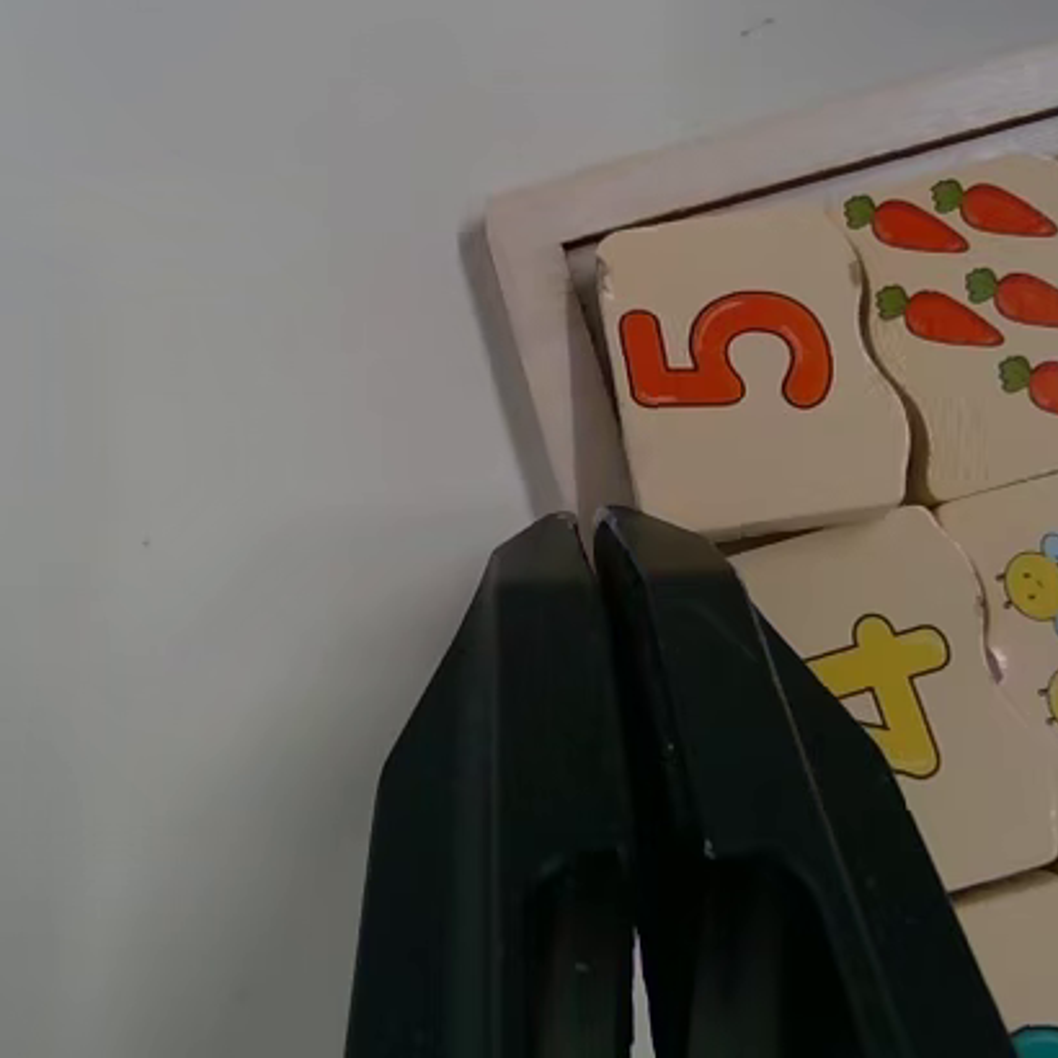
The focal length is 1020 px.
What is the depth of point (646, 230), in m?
0.117
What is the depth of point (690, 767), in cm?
6.4
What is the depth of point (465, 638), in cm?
7.9
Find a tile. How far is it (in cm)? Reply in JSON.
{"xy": [759, 414], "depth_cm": 10.9}
